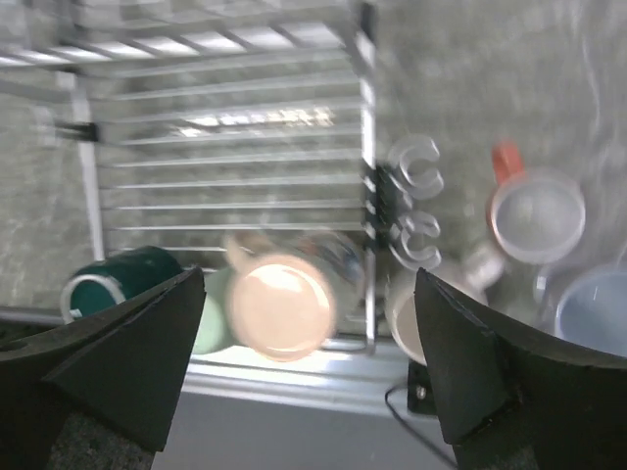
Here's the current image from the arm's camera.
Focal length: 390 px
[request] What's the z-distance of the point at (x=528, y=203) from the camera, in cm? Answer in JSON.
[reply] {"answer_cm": 30.4}
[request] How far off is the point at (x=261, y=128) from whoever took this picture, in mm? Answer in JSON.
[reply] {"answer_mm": 426}
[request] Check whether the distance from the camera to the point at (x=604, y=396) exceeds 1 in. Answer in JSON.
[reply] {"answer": true}
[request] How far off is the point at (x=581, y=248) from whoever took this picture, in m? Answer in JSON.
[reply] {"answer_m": 0.380}
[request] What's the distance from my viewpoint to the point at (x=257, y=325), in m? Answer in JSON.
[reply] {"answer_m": 0.259}
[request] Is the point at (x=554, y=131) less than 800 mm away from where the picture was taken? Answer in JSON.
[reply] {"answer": true}
